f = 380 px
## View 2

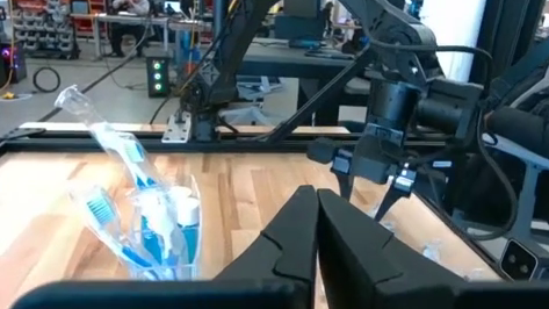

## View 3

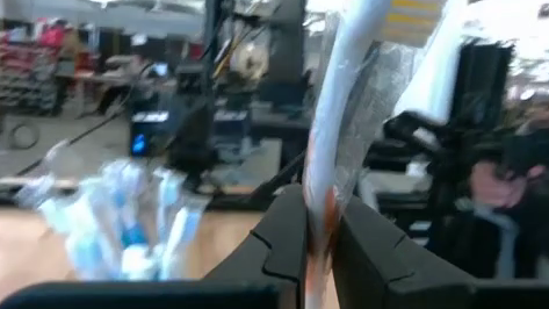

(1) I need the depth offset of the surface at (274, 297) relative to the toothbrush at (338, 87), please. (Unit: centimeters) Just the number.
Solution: -3.8
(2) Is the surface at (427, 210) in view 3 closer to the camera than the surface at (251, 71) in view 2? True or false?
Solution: True.
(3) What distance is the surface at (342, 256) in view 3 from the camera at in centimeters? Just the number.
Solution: 8.3
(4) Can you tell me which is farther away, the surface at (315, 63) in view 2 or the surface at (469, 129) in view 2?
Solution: surface at (315, 63) in view 2
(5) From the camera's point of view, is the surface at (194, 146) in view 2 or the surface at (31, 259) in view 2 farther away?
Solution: surface at (194, 146) in view 2
